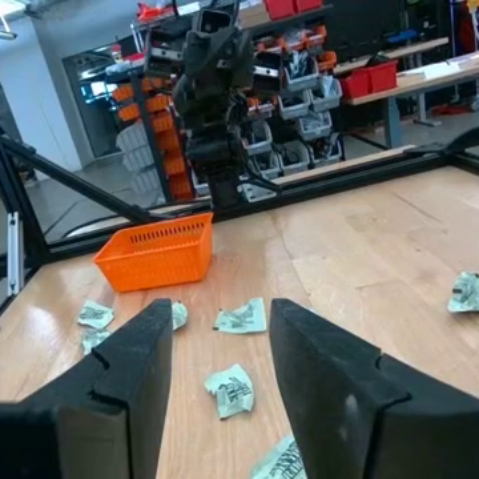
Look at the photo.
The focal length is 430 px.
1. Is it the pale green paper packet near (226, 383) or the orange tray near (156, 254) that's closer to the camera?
the pale green paper packet
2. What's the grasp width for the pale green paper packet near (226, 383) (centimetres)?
approximately 3.0 cm
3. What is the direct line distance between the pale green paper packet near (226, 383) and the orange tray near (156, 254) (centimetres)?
approximately 22.1 cm
